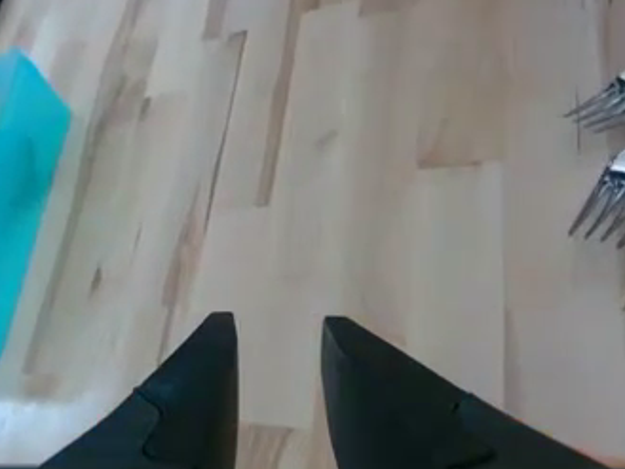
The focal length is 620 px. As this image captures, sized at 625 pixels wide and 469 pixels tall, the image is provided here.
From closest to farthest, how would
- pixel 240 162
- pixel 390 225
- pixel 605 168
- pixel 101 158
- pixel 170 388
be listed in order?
pixel 170 388
pixel 605 168
pixel 390 225
pixel 240 162
pixel 101 158

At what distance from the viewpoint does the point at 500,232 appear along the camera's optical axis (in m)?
0.310

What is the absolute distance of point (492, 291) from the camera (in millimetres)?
299

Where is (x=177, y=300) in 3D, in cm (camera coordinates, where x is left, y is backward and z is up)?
(8.3, -37.0, -4.1)

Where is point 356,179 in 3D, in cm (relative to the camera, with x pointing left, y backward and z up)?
(-2.3, -35.7, 3.1)

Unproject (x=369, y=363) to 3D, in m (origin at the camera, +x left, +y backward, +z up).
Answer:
(-0.007, -0.086, -0.018)

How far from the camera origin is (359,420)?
0.087 meters

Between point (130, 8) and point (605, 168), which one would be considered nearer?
point (605, 168)

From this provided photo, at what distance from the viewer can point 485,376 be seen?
0.930ft

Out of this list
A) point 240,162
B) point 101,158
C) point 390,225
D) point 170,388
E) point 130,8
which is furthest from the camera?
point 130,8

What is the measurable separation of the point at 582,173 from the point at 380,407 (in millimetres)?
262

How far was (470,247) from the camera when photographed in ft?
1.027

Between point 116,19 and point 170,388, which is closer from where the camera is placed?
point 170,388

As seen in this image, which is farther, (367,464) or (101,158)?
(101,158)

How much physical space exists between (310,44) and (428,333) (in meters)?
0.220

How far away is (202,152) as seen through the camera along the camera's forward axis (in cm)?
41.7

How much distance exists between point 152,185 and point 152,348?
0.402 ft

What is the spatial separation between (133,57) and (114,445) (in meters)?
0.491

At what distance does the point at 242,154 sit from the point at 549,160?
7.18 inches

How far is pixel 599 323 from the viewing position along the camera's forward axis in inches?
10.85

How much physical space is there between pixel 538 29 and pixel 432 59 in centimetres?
5.7

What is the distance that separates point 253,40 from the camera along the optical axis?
44.7cm

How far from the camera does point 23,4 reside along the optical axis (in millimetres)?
635
